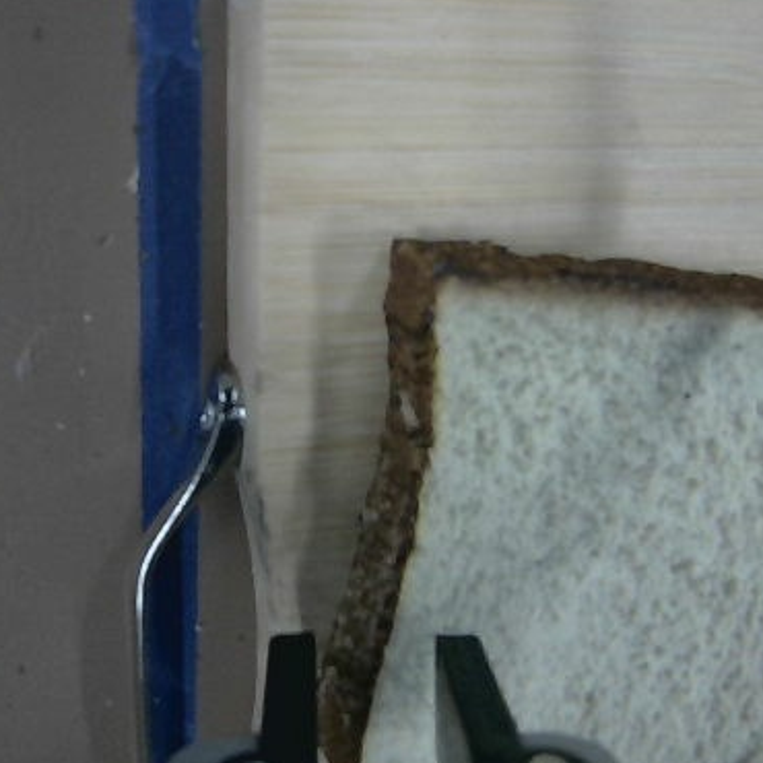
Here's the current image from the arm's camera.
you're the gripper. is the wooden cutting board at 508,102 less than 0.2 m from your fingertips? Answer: yes
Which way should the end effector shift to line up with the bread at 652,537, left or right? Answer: right
